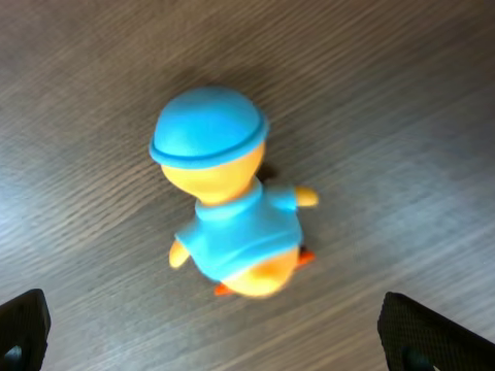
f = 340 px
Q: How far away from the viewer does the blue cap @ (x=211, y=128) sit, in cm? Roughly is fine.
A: Its depth is about 14 centimeters.
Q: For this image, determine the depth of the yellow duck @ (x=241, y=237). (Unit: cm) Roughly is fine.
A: Maybe 15 centimeters.
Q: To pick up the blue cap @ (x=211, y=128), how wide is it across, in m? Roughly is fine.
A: roughly 0.05 meters
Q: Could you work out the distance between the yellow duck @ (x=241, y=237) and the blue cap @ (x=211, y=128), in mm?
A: About 52 millimeters, straight-line.
